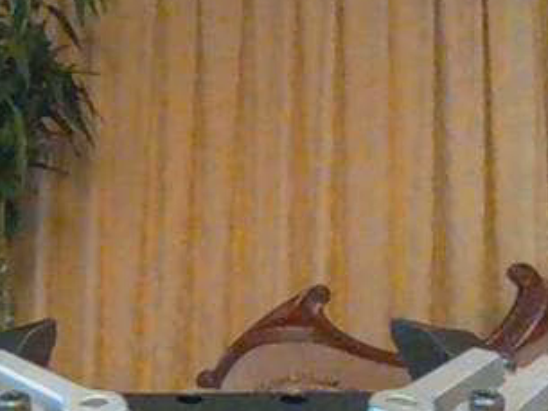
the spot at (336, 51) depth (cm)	262
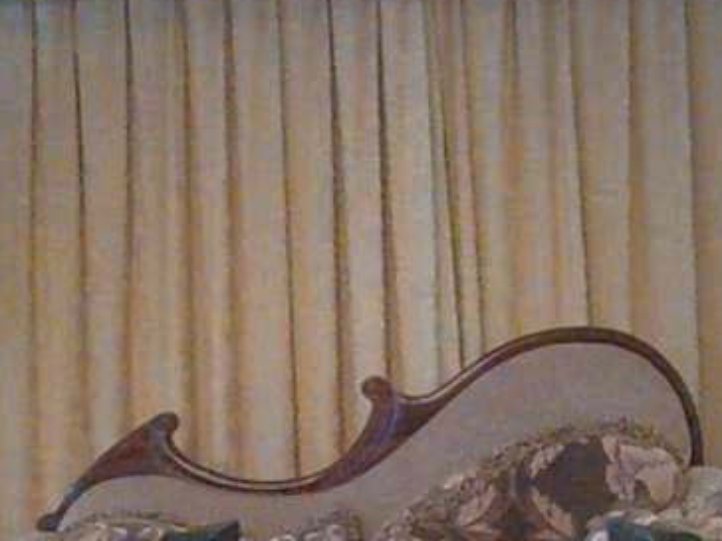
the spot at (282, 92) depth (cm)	265
